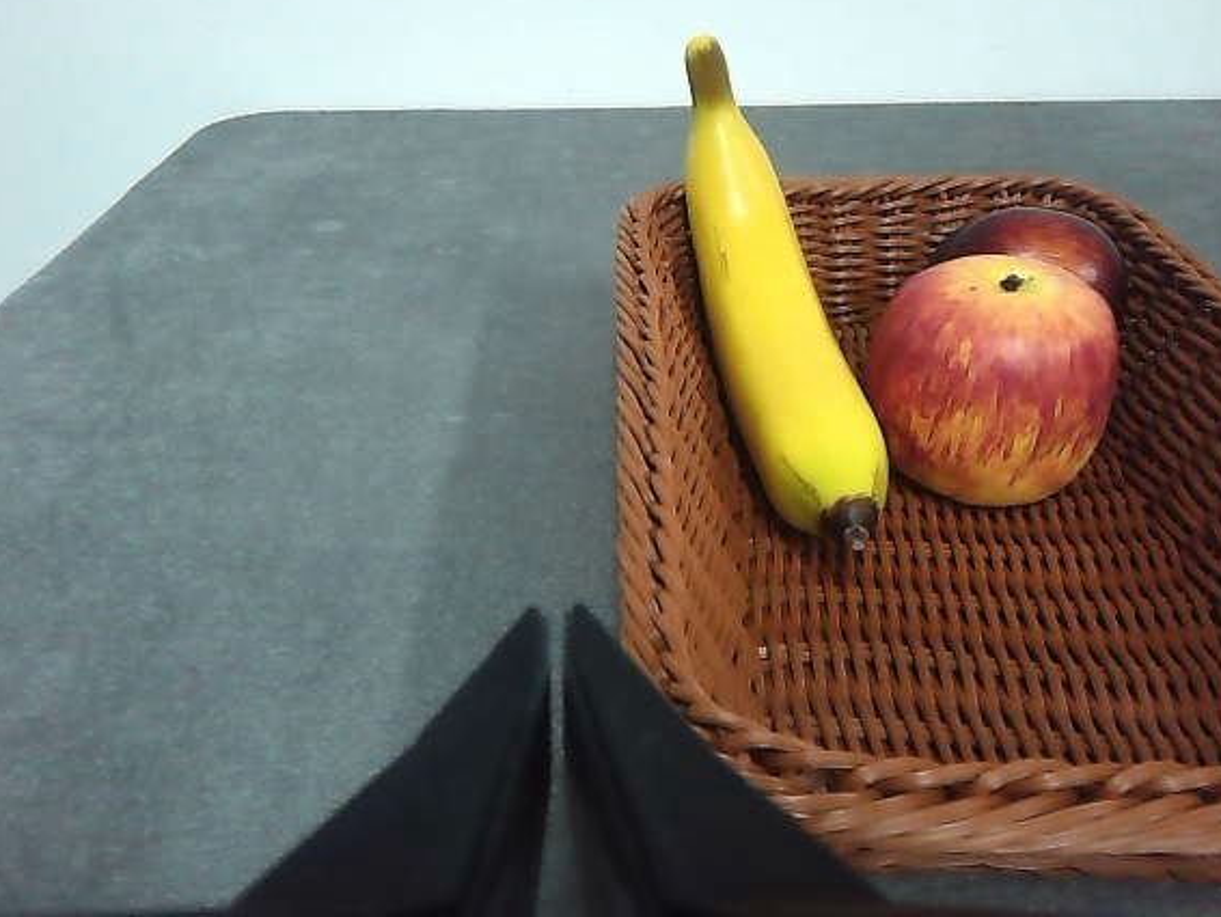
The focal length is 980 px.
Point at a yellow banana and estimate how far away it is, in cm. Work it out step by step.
Position in the image: (779, 337)
Edge pixels: (708, 321), (812, 279)
Size in pixels = √((812 - 708)² + (321 - 279)²) = 112 px
Actual size ≈ 3.8 cm
Distance = focal length × actual size / size in pixels = 980 × 3.8 / 112 = 33.2 cm
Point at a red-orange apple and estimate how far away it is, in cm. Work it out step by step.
Position in the image: (991, 372)
Edge pixels: (992, 255), (992, 503)
Size in pixels = 503 - 255 = 248 px
Actual size ≈ 7.5 cm
Distance = focal length × actual size / size in pixels = 980 × 7.5 / 248 = 29.6 cm
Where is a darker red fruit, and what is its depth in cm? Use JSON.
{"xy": [1040, 236], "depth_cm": 32.9}
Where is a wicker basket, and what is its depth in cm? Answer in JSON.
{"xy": [712, 702], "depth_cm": 18.5}
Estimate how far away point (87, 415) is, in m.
0.37
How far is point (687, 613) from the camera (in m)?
0.21
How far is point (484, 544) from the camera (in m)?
0.31
